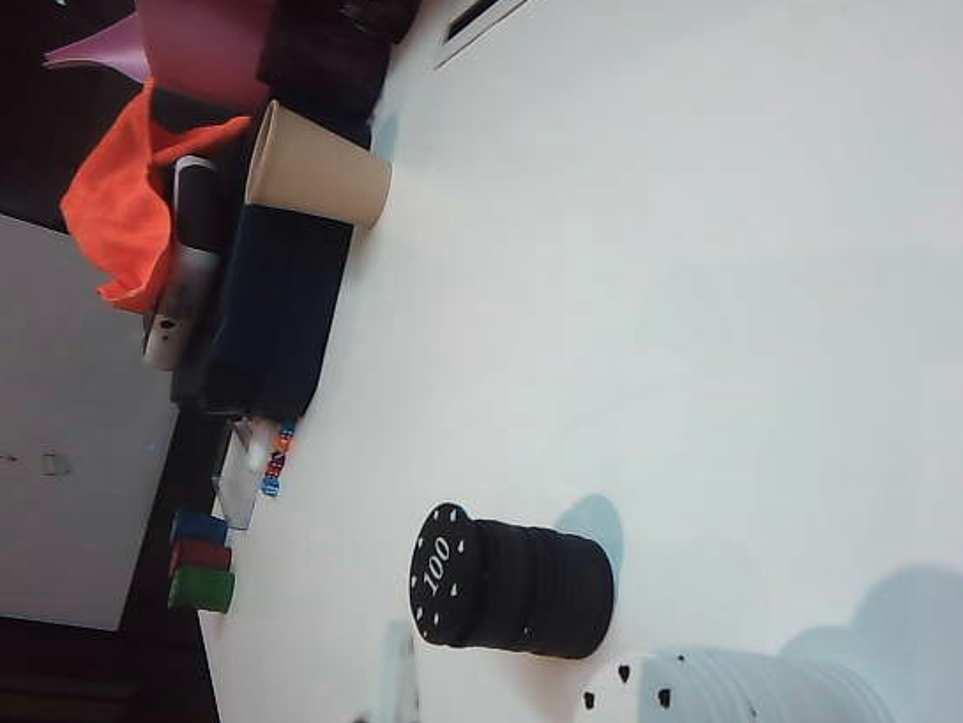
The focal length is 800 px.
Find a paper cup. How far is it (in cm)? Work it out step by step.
Location: (315, 168)
Opposite edges: (255, 151), (389, 185)
Span in pixels = √((389 - 255)² + (185 - 151)²) = 138 px
Actual span ≈ 9.7 cm
Depth = focal length · actual span / span in pixels = 800 · 9.7 / 138 = 56.2 cm
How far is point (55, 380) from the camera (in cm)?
190.0
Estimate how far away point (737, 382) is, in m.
0.220
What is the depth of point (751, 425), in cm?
21.2
